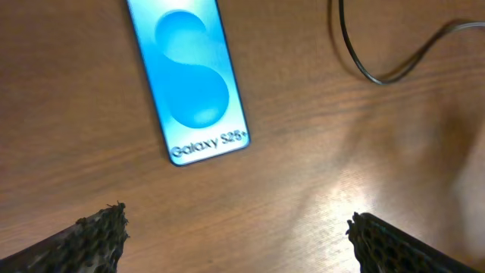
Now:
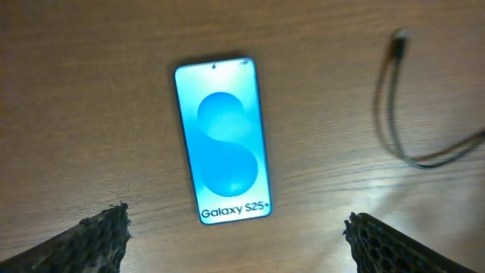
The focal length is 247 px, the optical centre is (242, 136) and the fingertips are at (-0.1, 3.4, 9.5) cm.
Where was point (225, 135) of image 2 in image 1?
[189, 57]
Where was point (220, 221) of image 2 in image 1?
[194, 159]
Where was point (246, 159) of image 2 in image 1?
[215, 83]
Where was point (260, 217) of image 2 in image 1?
[238, 149]
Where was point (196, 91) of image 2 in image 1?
[150, 10]
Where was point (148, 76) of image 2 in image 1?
out of view
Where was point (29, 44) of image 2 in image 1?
out of view
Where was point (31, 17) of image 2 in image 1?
out of view
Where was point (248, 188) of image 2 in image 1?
[221, 115]
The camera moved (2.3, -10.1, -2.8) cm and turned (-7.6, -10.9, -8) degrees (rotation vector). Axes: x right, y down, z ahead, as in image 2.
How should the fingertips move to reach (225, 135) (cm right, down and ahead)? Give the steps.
In image 1: (189, 57)
Lens distortion: small
Without the rotation = (189, 57) rotated by (7.6, 10.9, 8) degrees = (249, 17)
Shift in y = 17 - 135 = -118 px
Pixels from centre = 17 - 136 = -119 px
Depth = (focal length * move down - pixels from centre * move ahead) / shift = (247 * (-10.1) - (-119) * (-2.8)) / (-118) = (-2494.7 - 333.2) / (-118) = -2827.9 / (-118) = 24.0 cm
Right of the camera = (x - centre x) * depth / focal length = (225 - 242) * 24.0 / 247 = -1.7 cm
Down from the camera = (y - centre y) * depth / focal length = (135 - 136) * 24.0 / 247 = -0.1 cm
From the fingertips = (right, down, depth) - fingertips = (-1.7, -0.1, 24.0) - (-0.1, 3.4, 9.5) = (-1.6, -3.5, 14.5) cm
Would closing now pinch that exact spot? no
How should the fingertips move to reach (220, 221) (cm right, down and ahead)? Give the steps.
In image 1: (194, 159)
Lens distortion: small
Without the rotation = (194, 159) rotated by (7.6, 10.9, 8) degrees = (241, 123)
Shift in y = 123 - 221 = -98 px
Pixels from centre = 123 - 136 = -13 px
Depth = (focal length * move down - pixels from centre * move ahead) / shift = (247 * (-10.1) - (-13) * (-2.8)) / (-98) = (-2494.7 - 36.4) / (-98) = -2531.1 / (-98) = 25.8 cm
Right of the camera = (x - centre x) * depth / focal length = (220 - 242) * 25.8 / 247 = -2.3 cm
Down from the camera = (y - centre y) * depth / focal length = (221 - 136) * 25.8 / 247 = 8.9 cm
From the fingertips = (right, down, depth) - fingertips = (-2.3, 8.9, 25.8) - (-0.1, 3.4, 9.5) = (-2.2, 5.5, 16.3) cm
Would closing now pinch that exact spot? no
